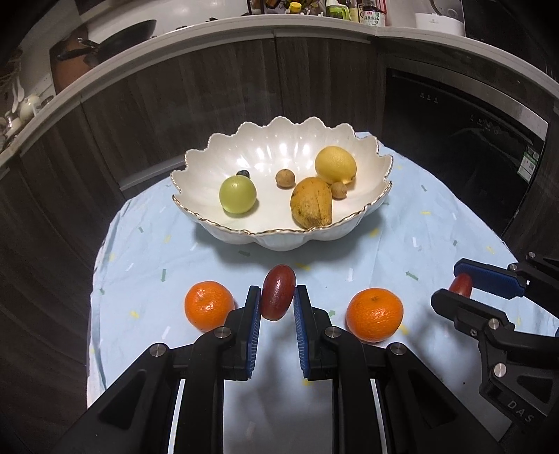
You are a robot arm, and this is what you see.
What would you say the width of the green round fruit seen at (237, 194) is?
Around 4.6 centimetres, I'd say.
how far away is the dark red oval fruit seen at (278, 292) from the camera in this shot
I'd estimate 11.5 centimetres.
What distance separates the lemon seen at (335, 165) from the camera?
Maybe 26.1 centimetres.
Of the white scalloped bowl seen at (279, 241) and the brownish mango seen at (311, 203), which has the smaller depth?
Should be the white scalloped bowl.
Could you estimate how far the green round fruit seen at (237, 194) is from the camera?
Depth: 24.8 centimetres.
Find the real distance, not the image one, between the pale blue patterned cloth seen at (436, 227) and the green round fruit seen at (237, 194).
Just about 26.0 centimetres.
